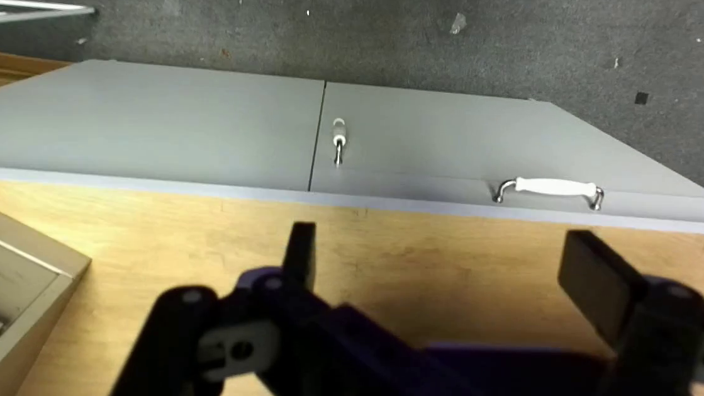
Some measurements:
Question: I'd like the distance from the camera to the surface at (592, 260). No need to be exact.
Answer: Around 140 mm.

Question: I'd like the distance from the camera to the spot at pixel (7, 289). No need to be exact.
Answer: Its depth is about 381 mm.

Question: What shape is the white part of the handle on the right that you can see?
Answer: It is a long, rounded bar, roughly cylindrical.

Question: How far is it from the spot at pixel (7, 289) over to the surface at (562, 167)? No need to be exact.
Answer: Around 658 mm, point to point.

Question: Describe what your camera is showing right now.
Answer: An open black gripper is above a light wooden surface, facing grey panels fitted with white and metal handles, with a dark grey floor beyond.

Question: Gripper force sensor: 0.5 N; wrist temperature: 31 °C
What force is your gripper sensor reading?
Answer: 0.5 N

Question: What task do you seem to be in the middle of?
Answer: Possibly opening a cabinet or drawer

